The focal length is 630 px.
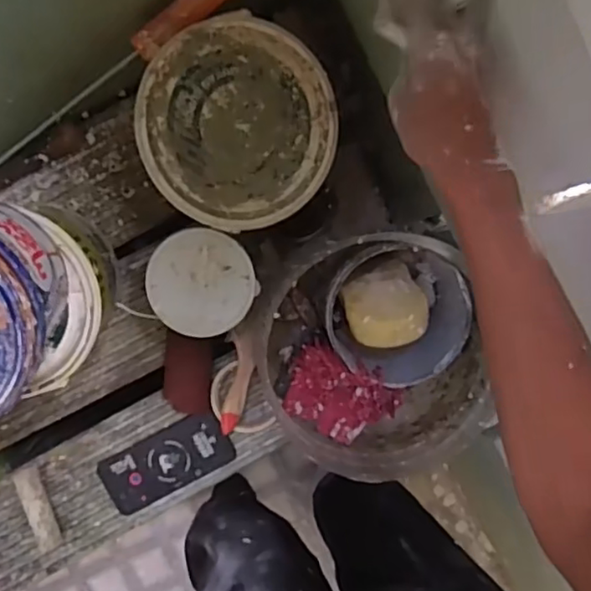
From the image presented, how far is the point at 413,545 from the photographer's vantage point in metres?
0.694

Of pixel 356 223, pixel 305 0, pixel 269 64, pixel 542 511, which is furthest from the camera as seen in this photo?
pixel 356 223

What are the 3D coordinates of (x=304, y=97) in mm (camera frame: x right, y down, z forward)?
(7, -176, 576)

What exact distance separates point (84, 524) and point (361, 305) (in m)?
0.463

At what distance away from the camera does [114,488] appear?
2.521ft

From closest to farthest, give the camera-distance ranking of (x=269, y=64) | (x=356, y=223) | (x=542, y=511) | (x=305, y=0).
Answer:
(x=542, y=511) → (x=269, y=64) → (x=305, y=0) → (x=356, y=223)

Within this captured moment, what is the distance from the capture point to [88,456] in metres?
0.776

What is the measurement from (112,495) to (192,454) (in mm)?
115

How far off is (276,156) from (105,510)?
504mm

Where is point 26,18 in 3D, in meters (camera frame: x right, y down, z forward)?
(-0.206, -0.210, 0.489)

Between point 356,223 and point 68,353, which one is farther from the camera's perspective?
point 356,223

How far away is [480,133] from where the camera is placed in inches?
17.41

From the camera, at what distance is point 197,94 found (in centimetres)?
55.9

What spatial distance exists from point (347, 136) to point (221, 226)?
0.261 meters

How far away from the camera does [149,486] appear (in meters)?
0.770

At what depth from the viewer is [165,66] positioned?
548 mm

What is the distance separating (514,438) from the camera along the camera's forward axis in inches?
15.87

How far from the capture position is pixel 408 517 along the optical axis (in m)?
0.788

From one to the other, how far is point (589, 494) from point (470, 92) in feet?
0.876

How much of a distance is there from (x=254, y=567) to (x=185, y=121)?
0.489 metres

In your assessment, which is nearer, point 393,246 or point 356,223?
point 393,246

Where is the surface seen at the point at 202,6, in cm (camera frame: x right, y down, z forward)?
(-8.1, -24.7, 55.6)

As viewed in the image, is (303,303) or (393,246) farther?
(303,303)
